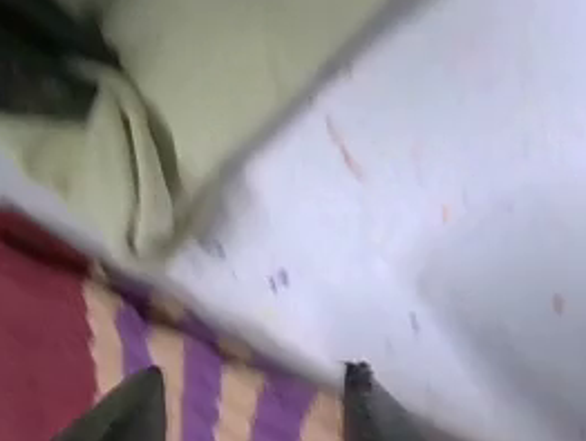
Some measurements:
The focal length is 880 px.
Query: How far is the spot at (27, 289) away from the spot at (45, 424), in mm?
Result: ~50 mm
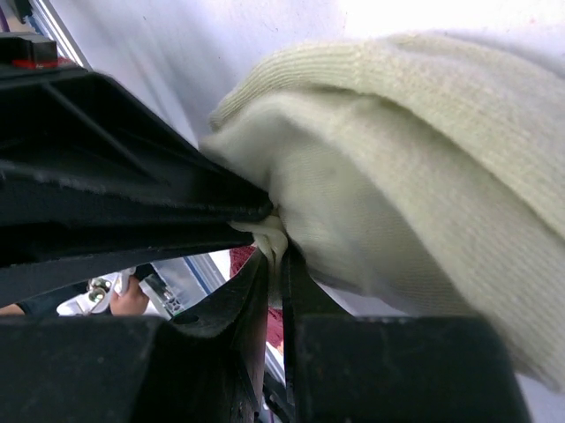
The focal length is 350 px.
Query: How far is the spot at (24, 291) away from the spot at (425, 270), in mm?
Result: ~110 mm
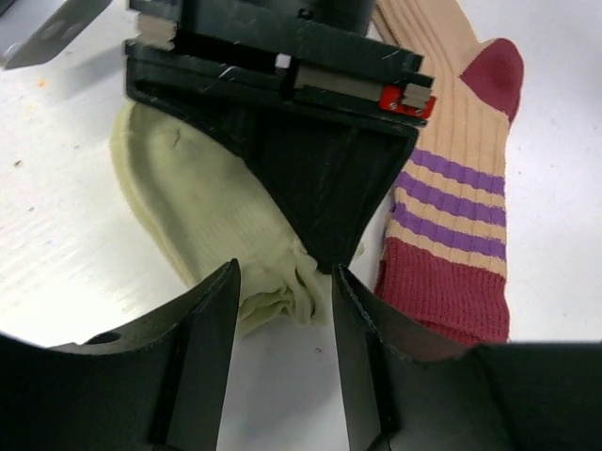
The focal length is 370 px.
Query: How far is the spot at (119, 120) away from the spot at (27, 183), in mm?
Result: ~50 mm
